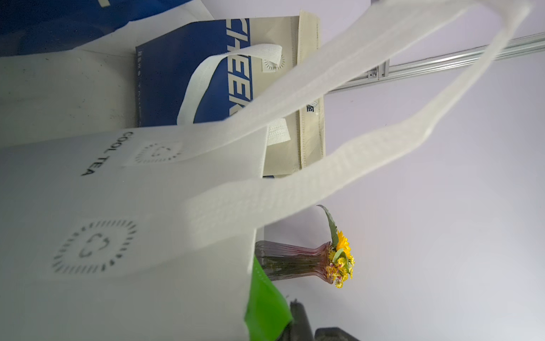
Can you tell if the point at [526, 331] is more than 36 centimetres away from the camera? yes
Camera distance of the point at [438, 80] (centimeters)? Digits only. 69.5
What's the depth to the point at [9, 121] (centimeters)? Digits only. 25.0
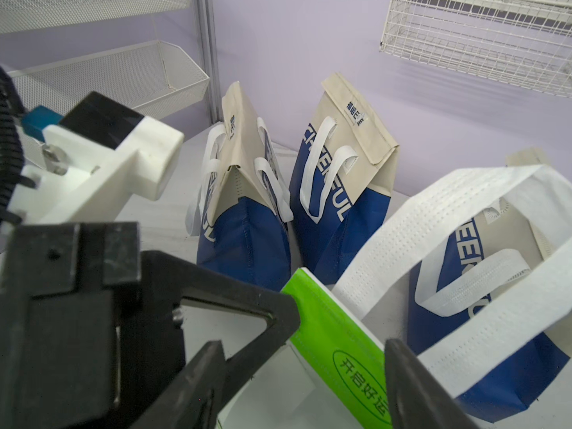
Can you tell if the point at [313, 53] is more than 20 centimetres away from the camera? yes
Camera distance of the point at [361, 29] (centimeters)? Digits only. 51.5
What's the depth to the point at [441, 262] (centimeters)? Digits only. 34.2
